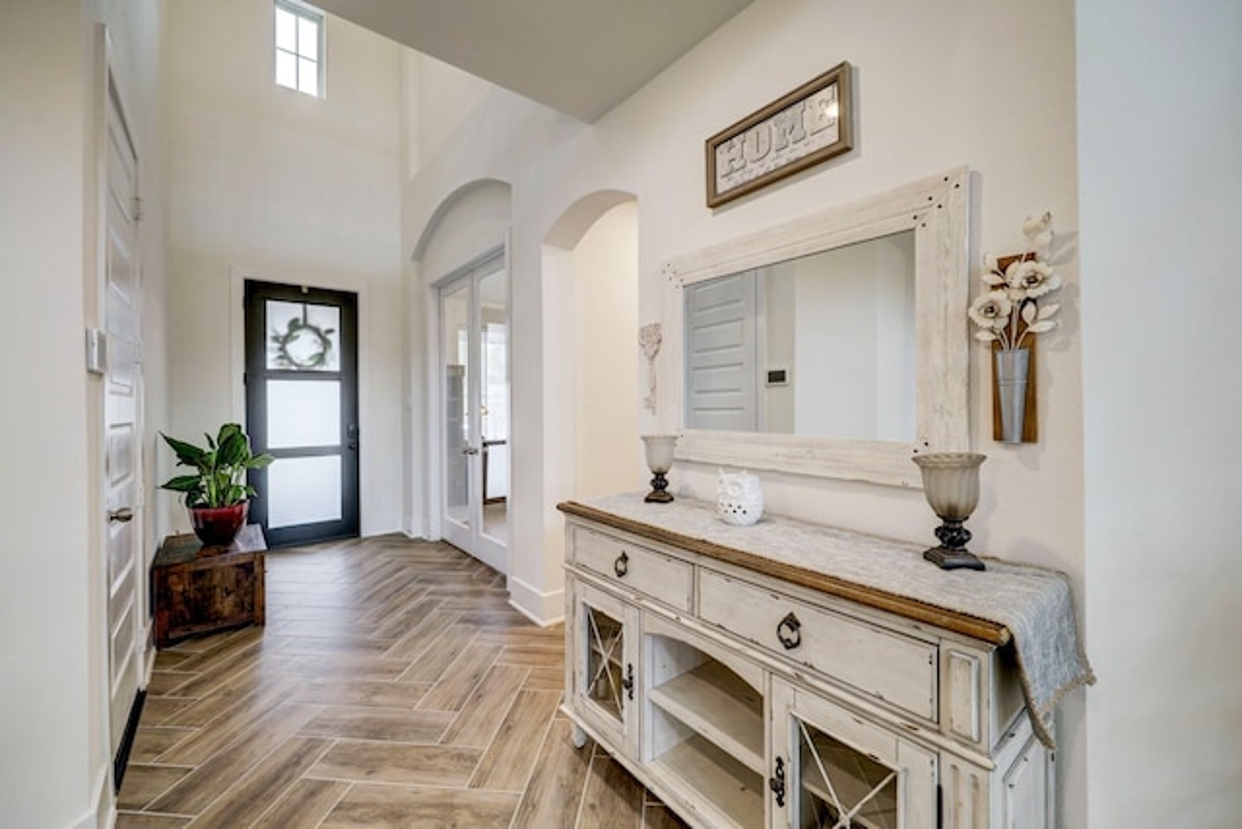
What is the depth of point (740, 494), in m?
1.576
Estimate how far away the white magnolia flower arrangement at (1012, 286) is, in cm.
113.5
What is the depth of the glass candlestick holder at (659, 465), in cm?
194.6
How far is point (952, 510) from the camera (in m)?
1.121
